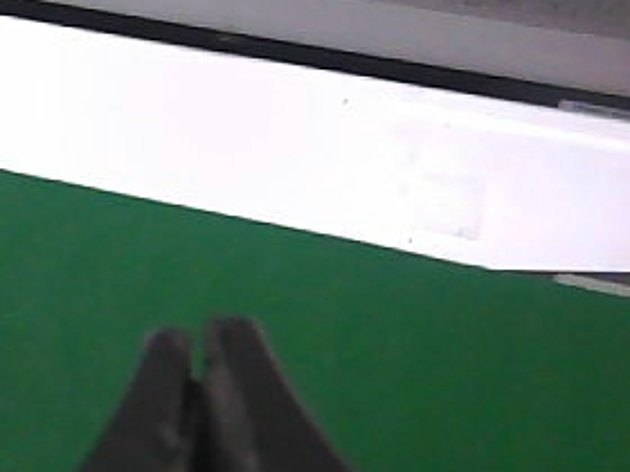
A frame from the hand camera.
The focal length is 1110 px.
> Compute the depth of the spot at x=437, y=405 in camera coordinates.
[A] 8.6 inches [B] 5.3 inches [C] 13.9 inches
[C] 13.9 inches
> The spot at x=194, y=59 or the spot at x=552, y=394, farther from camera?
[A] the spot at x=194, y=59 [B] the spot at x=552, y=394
[A] the spot at x=194, y=59
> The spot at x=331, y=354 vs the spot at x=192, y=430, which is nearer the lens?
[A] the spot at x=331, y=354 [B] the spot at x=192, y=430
[B] the spot at x=192, y=430
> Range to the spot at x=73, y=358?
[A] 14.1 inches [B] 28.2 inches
[A] 14.1 inches
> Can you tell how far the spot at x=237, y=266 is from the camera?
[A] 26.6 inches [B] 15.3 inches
[B] 15.3 inches
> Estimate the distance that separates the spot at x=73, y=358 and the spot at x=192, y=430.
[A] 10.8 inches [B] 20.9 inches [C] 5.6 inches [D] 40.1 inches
[A] 10.8 inches
